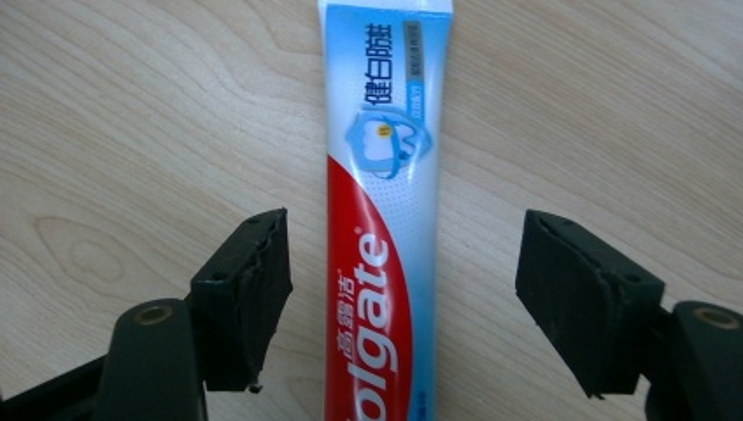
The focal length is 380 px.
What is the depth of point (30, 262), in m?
0.159
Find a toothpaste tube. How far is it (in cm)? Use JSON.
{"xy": [386, 35], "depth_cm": 15.5}
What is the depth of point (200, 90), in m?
0.170
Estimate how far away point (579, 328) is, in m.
0.074
